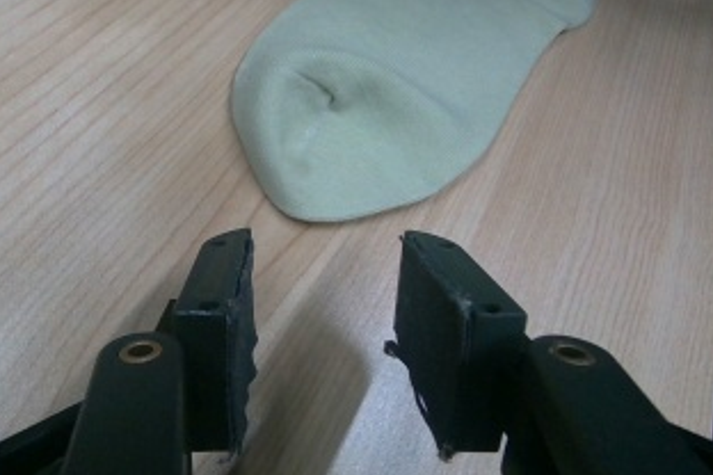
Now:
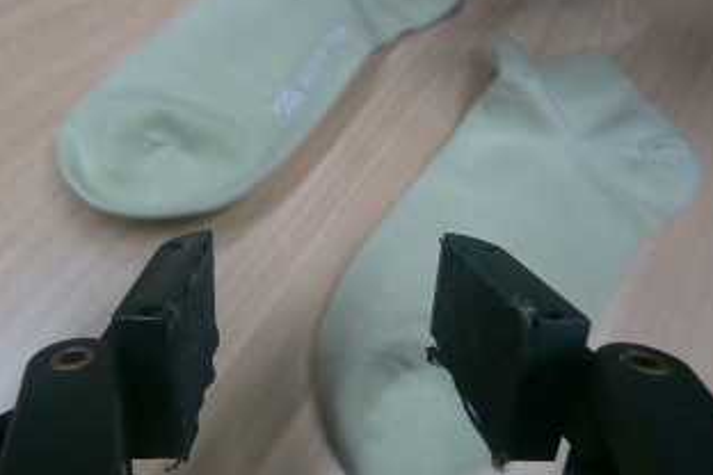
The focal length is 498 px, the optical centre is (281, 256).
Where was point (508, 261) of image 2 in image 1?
on the gripper
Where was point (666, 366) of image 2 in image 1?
on the gripper
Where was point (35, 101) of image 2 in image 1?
out of view
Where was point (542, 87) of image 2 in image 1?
out of view
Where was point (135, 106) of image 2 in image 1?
out of view
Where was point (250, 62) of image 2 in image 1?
out of view
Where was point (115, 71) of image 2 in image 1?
out of view
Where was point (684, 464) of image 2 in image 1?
on the gripper
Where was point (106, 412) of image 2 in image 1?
on the gripper
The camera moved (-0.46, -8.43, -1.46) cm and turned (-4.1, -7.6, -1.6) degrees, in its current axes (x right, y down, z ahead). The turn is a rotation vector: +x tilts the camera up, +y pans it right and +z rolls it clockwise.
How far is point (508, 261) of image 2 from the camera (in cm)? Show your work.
Match in image 1: it moves with the camera, so can't triangulate
Estimated depth ~ 9.0 cm
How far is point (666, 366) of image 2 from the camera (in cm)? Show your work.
Match in image 1: it moves with the camera, so can't triangulate
Estimated depth ~ 6.8 cm
